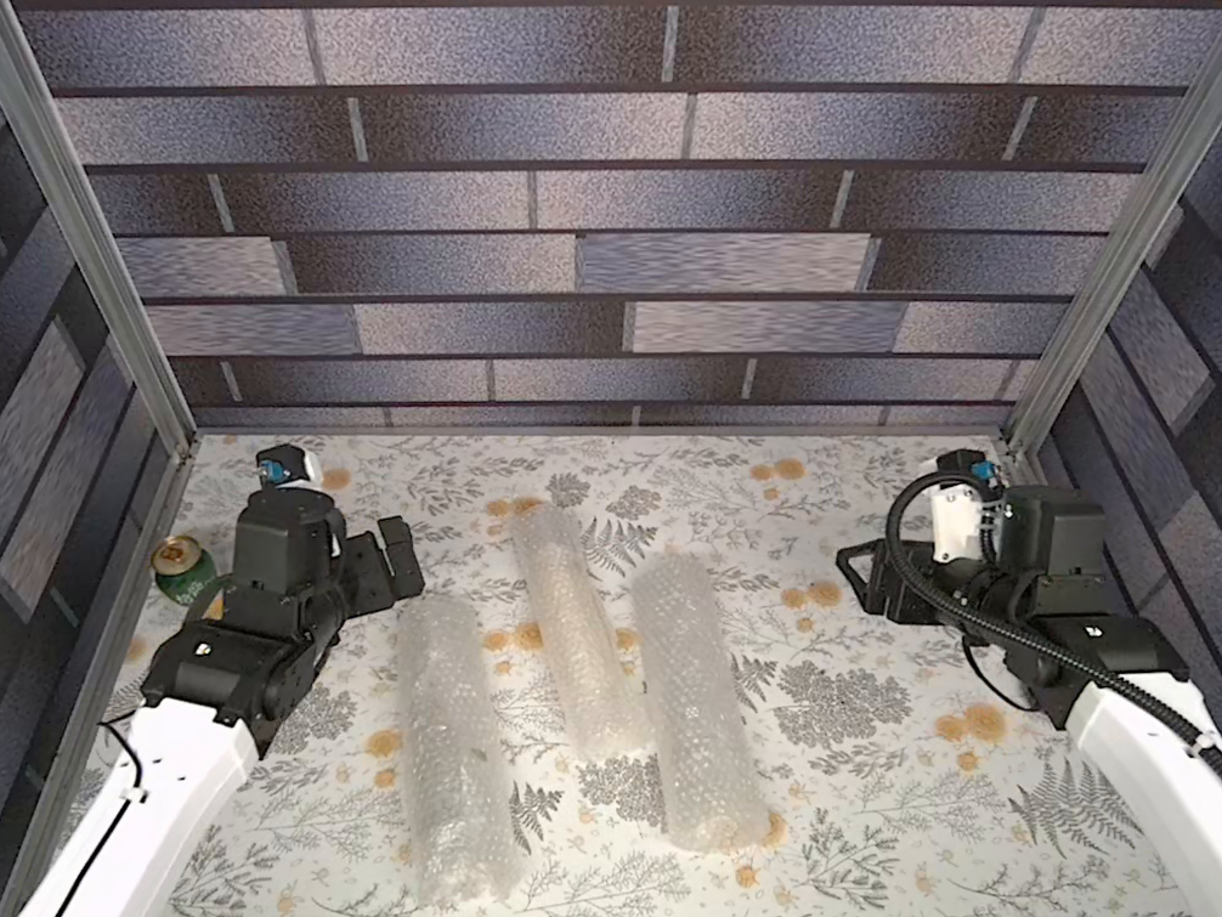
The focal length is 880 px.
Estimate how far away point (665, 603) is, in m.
0.978
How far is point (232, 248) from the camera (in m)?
1.051
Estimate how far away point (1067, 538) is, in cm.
60.5
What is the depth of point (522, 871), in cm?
86.1
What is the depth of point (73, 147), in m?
0.951
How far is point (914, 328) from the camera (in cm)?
116.0
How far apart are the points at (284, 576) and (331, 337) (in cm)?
65.7
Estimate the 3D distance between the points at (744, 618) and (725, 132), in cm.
54.6
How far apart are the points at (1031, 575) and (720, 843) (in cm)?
41.1
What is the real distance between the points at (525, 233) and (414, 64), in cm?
22.4
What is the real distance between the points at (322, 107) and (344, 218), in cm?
13.0
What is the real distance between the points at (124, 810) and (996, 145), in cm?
102.8
